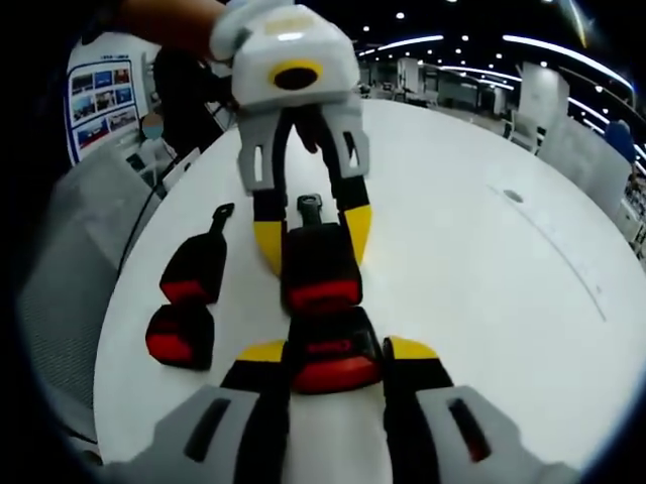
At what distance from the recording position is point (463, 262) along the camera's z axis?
165mm

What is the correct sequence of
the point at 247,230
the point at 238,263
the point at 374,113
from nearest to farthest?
the point at 238,263 → the point at 247,230 → the point at 374,113

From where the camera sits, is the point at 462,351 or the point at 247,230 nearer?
the point at 462,351

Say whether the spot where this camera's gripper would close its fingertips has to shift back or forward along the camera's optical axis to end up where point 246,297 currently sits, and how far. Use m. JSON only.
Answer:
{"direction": "forward", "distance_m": 0.030}

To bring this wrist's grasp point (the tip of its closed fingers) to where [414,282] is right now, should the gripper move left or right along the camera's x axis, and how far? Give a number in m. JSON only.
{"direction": "right", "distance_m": 0.061}

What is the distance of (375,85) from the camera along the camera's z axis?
4396mm

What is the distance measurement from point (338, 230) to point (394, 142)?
1.190 ft

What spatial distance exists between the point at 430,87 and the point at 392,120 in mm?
5568

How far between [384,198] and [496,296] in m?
0.167

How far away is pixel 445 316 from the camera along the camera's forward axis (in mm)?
132

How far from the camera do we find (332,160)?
0.145 meters

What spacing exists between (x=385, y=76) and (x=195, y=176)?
20.257 feet

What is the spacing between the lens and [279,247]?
0.499 feet

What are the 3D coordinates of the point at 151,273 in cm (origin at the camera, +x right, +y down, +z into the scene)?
(-20.4, 3.0, 17.8)

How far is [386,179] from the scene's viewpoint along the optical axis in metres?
0.281

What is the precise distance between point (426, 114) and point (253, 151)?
1027 mm

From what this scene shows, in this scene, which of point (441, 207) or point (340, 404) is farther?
point (441, 207)

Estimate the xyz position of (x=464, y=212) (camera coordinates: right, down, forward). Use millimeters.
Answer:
(163, -43, 220)

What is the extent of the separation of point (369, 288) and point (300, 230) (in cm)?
7.0

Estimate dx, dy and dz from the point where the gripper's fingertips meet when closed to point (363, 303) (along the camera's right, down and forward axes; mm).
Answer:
(20, -22, 22)

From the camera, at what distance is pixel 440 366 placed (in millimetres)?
70

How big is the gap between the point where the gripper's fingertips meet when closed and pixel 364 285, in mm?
51

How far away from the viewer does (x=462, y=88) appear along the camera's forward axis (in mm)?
3540

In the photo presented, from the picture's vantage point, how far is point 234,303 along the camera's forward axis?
15.2 centimetres

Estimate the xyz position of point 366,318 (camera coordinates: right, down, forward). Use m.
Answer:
(0.021, 0.042, 0.120)

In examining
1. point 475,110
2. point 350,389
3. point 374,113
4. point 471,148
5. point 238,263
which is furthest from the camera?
point 475,110

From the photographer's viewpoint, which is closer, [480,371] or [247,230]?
[480,371]
